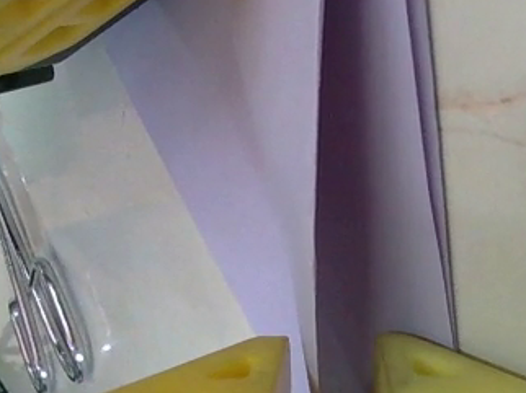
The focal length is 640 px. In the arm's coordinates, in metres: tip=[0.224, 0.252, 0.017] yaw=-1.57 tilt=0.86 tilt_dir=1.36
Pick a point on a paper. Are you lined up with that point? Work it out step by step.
Paper: pixel (371, 155)
Going straight down, the gripper lands at: (361, 352)
Error right in the image ~ 0.000 m
Error up in the image ~ 0.031 m
Image right, in the arm's axes = (cos(yaw), sin(yaw)) = (cos(-1.57), sin(-1.57)) = (0.001, -1.000)
Image up, in the arm's axes = (-sin(yaw), cos(yaw)) = (1.000, 0.001)
Move = error right * image right + error up * image up = 0.000 * (0.001, -1.000) + 0.031 * (1.000, 0.001) = (0.031, 0.000) m
Target = tip + move = (0.224, 0.252) + (0.031, 0.000) = (0.255, 0.252) m
Length of the move = sqrt(0.031**2 + 0.000**2) = 0.031 m
Lined up (within 0.02 m)? 0.031 >= 0.02, so no
